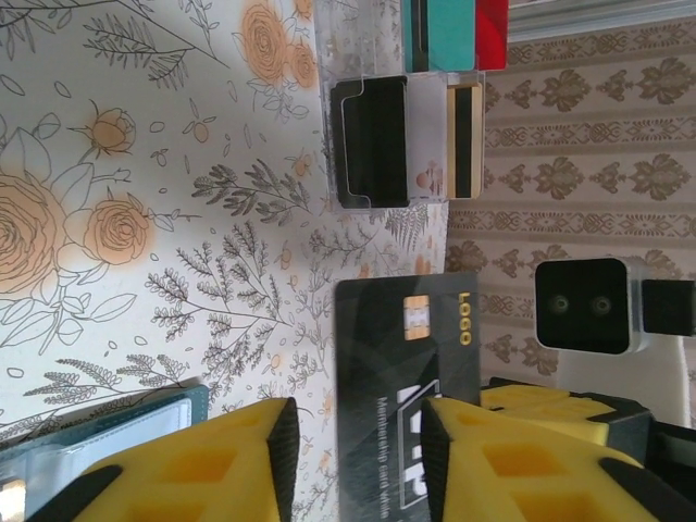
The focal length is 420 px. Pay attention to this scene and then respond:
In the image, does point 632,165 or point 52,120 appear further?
point 632,165

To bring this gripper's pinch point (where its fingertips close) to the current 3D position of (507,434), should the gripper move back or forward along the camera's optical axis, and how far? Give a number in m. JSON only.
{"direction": "back", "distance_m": 0.023}

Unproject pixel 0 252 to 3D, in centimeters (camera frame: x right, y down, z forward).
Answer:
(-11.3, -0.3, 13.5)

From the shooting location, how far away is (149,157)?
7.14 inches

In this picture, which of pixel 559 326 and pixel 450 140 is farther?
pixel 450 140

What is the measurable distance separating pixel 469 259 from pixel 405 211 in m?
0.282

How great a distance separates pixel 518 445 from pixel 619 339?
13.4 centimetres

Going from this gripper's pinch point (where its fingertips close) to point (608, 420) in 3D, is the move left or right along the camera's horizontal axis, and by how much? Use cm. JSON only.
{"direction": "right", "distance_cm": 7.6}

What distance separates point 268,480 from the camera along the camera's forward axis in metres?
0.067

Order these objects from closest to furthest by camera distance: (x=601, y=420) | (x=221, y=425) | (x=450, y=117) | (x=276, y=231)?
(x=221, y=425) < (x=601, y=420) < (x=276, y=231) < (x=450, y=117)

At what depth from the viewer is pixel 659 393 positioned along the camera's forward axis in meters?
0.172

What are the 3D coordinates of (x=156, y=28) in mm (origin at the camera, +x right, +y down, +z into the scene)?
(-84, -100, 180)

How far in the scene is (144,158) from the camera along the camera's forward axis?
179mm

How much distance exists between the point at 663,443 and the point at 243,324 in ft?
0.664

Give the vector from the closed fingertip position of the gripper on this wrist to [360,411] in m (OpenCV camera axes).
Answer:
(0.000, 0.000, 0.004)

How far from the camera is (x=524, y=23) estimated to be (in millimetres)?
679

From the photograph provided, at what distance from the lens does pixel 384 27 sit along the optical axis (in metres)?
0.395

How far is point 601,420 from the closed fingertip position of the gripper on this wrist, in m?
0.081

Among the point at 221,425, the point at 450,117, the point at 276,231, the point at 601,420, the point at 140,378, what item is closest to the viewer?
the point at 221,425

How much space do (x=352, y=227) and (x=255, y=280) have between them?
135mm

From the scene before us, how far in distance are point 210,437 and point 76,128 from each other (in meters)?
0.137

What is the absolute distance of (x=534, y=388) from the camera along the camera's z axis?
0.174 metres

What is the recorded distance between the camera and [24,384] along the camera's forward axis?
0.472ft

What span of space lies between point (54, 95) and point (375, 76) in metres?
0.209

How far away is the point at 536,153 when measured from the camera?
68.7 centimetres

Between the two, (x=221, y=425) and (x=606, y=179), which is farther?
(x=606, y=179)

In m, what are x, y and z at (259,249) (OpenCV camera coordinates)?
(-0.055, -0.007, 0.255)
